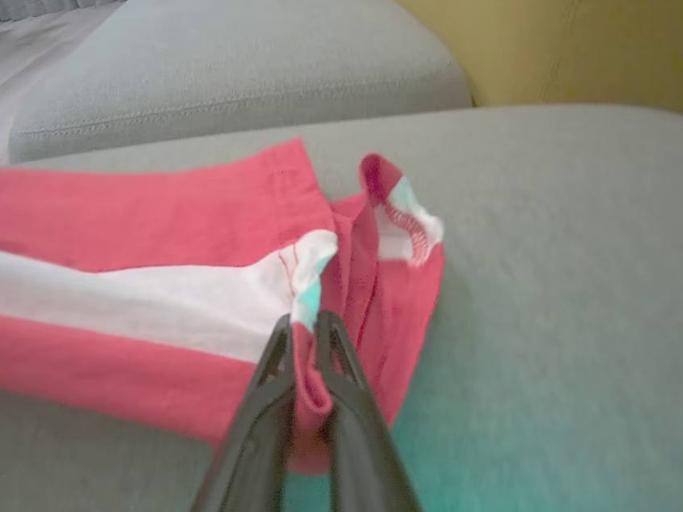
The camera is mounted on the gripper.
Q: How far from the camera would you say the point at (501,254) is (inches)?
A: 6.5
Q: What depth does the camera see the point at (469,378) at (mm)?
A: 122
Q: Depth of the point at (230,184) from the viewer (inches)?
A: 7.8
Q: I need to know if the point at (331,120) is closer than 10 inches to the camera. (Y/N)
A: N
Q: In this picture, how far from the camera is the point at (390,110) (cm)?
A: 45.8
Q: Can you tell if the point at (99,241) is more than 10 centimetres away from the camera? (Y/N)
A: Y
